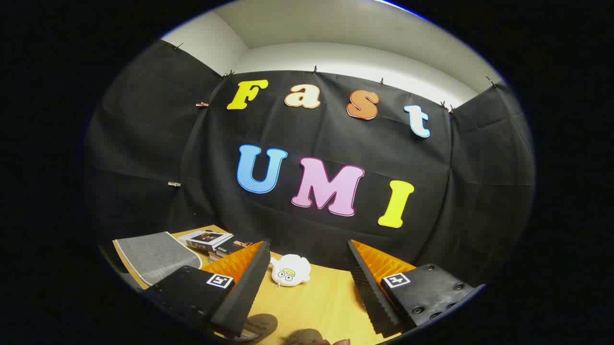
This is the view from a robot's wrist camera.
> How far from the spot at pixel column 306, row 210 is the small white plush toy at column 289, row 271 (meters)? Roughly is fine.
0.40 metres
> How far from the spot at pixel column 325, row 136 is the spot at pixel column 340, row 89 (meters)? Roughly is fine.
0.38 metres
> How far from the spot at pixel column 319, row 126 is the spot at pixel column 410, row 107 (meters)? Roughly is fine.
0.61 metres
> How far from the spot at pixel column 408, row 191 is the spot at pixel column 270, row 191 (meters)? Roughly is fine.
0.77 metres
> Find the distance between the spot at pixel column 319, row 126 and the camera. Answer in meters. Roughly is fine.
0.83 metres
